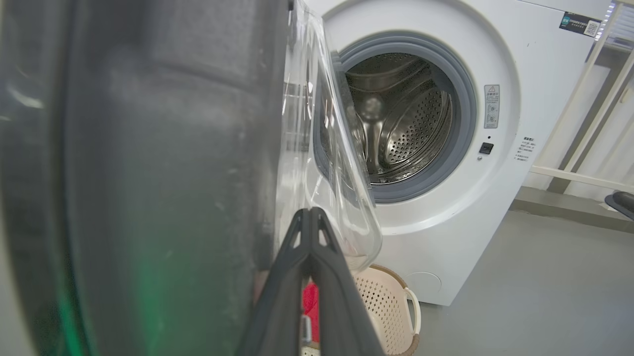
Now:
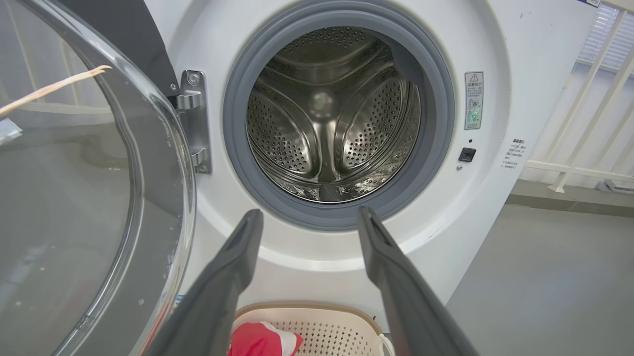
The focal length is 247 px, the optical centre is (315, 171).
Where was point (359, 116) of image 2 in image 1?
[403, 119]
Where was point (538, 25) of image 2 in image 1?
[542, 51]
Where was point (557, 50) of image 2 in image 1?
[560, 70]
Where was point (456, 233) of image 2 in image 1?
[476, 213]
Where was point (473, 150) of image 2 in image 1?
[491, 145]
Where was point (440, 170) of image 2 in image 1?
[463, 159]
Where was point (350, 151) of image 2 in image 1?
[393, 149]
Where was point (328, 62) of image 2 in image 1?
[380, 74]
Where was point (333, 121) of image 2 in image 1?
[380, 122]
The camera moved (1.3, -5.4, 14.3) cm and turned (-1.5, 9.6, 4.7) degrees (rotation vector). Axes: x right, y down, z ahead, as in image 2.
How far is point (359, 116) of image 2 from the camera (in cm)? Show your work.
Same point in image 1: (403, 119)
Lens distortion: small
With the camera's turn undone = (403, 119) rotated by (1.5, -9.6, -4.7) degrees = (354, 109)
Disparity in y = 109 - 116 = -7 px, too small to triangulate
Depth by eye: about 61.9 cm
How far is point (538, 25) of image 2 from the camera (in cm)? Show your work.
Same point in image 1: (542, 51)
Lens distortion: too large to triangulate
Depth by eye: about 27.0 cm
